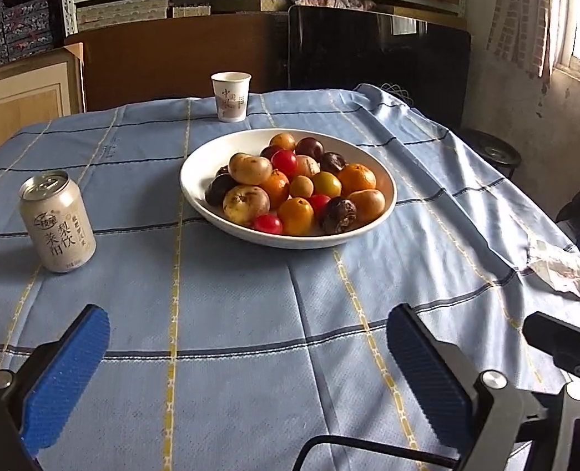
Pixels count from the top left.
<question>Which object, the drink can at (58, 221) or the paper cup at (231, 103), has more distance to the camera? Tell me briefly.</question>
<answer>The paper cup.</answer>
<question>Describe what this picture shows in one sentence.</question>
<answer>A robot gripper reaches over a table with a blue cloth, on which sit a white bowl of colorful fruit, a drink can and a paper cup.</answer>
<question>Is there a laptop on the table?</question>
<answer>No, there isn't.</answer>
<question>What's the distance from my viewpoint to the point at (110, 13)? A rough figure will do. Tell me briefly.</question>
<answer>I'd estimate 42 inches.</answer>
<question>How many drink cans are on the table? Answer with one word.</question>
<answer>One</answer>
